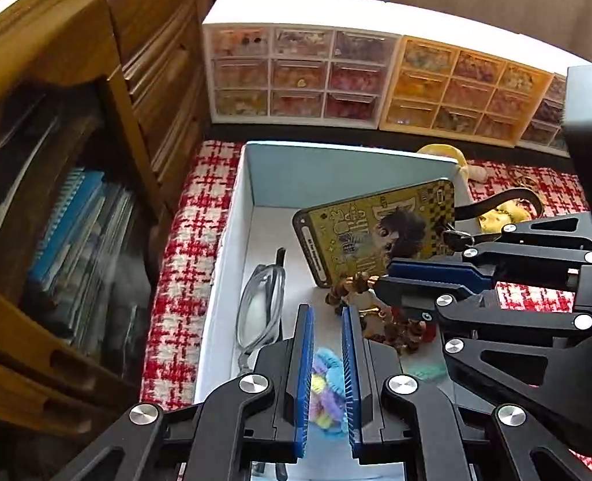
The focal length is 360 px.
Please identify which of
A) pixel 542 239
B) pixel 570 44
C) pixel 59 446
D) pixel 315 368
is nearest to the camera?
pixel 542 239

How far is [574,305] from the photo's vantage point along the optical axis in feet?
0.33

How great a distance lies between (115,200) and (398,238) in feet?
1.31

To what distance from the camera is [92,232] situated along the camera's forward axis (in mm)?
401

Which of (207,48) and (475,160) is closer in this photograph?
(207,48)

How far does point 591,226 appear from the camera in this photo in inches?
5.07

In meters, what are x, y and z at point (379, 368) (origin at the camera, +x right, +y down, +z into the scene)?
(0.022, 0.034, 0.088)

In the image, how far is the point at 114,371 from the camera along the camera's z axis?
428 mm

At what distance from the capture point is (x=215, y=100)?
0.34 m

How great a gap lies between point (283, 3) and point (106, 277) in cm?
39.4

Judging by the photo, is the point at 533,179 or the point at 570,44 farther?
the point at 570,44

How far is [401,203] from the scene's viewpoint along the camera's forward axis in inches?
8.09

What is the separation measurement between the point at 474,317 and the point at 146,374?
202 mm

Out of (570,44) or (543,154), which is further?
(570,44)

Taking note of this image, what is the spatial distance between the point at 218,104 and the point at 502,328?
32.8 centimetres

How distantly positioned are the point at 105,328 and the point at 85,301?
0.193 feet

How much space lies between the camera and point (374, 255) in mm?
231

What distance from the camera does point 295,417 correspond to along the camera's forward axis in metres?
0.07

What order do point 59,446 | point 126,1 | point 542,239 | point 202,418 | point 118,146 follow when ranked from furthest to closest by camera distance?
1. point 118,146
2. point 126,1
3. point 59,446
4. point 542,239
5. point 202,418

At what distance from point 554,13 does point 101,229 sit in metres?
1.30

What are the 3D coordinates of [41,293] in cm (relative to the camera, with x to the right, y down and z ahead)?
(-27.3, 5.8, 30.4)

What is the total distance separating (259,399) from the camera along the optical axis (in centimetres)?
7.7

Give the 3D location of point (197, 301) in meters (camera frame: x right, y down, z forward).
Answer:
(-0.071, 0.044, 0.245)
